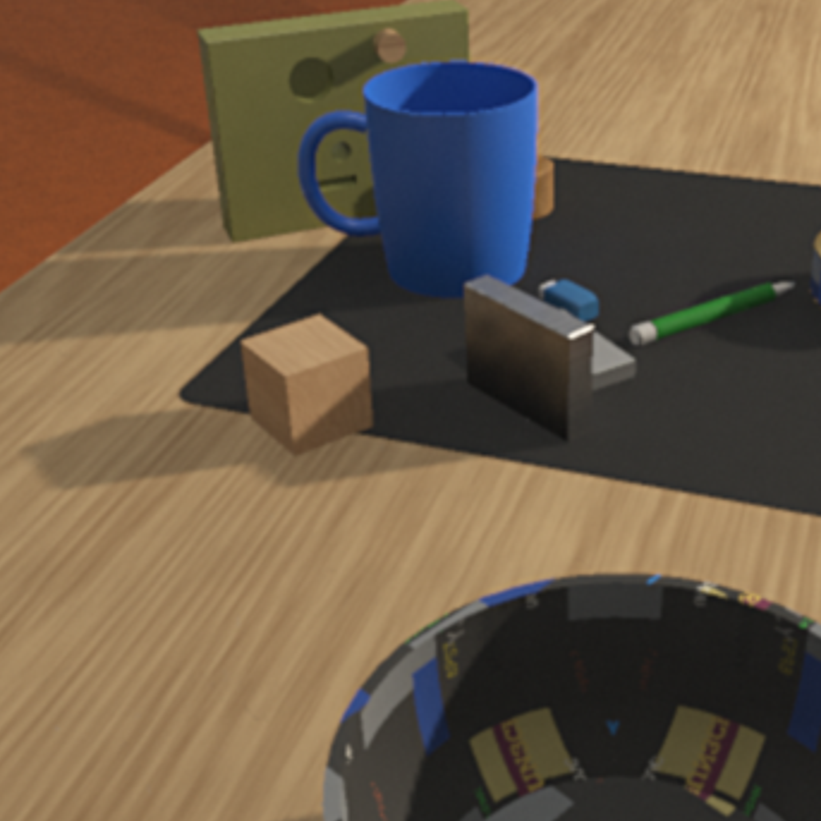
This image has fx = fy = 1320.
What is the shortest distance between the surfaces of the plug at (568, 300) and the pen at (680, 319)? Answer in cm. roughly 3.0cm
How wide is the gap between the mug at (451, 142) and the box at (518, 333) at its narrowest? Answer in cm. roughly 8.3cm
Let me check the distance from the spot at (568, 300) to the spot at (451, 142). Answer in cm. roughly 10.4cm
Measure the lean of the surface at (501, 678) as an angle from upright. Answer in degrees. roughly 11 deg
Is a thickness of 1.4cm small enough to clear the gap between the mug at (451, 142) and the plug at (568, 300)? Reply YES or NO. YES
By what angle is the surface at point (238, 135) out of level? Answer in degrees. roughly 90 deg
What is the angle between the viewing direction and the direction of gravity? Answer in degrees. roughly 59 deg
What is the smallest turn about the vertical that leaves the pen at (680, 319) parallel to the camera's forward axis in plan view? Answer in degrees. roughly 63 deg
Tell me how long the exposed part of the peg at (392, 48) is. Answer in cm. roughly 1.0cm
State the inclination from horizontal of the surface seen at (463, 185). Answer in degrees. roughly 87 deg
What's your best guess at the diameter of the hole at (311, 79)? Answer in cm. roughly 2.7cm
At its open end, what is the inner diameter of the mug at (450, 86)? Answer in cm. roughly 9.2cm
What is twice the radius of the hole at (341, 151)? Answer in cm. roughly 1.3cm
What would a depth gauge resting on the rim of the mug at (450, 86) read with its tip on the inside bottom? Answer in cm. roughly 10.3cm
